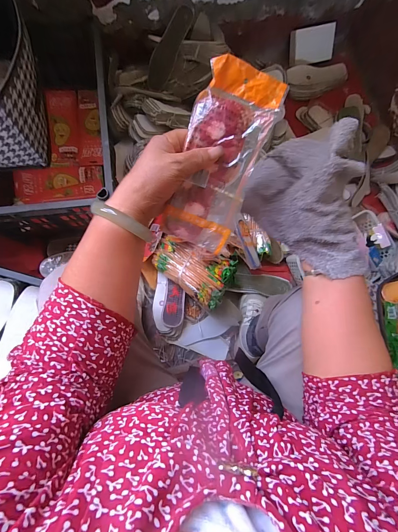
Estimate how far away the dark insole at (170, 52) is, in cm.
75.5
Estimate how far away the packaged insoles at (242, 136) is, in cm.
30.7
